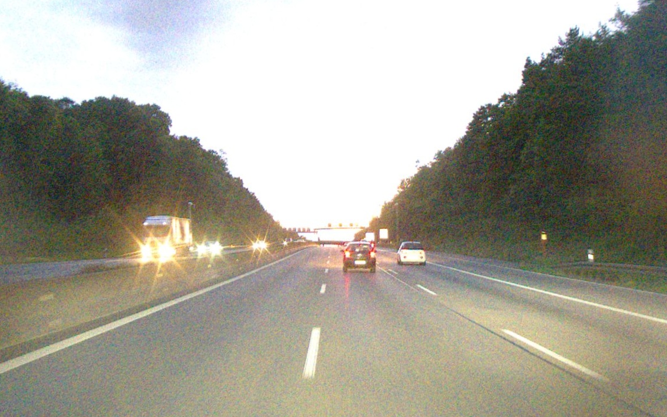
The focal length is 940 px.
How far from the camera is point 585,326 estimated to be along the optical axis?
18018 millimetres

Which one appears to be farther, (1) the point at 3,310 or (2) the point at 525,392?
(1) the point at 3,310

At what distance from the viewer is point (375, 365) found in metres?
11.6

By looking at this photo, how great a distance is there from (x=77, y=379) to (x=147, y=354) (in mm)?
2274

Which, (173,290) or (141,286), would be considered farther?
(173,290)

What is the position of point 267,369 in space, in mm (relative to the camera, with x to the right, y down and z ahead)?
(-793, 1845, 11330)

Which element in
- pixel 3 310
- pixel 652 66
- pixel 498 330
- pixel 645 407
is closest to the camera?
pixel 645 407

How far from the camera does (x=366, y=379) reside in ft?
34.4

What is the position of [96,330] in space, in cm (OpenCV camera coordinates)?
(-399, 196, 1595)

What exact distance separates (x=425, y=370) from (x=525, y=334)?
16.8 feet

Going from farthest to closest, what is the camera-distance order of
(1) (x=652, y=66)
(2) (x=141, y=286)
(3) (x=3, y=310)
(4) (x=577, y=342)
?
1. (1) (x=652, y=66)
2. (2) (x=141, y=286)
3. (4) (x=577, y=342)
4. (3) (x=3, y=310)

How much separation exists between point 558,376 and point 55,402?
565cm

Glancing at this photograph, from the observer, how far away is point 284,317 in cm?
1910

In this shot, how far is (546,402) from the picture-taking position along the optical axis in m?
9.17

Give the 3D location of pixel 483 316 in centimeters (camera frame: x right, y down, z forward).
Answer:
(319, 219, 1992)

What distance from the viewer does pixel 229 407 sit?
8.65m

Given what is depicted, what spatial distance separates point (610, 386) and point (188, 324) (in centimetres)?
920

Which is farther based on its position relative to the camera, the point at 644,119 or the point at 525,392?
the point at 644,119

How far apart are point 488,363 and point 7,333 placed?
6.70 meters

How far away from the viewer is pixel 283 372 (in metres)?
11.1

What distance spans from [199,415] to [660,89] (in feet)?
202

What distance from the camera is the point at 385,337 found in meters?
15.2

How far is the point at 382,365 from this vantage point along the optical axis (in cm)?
1161
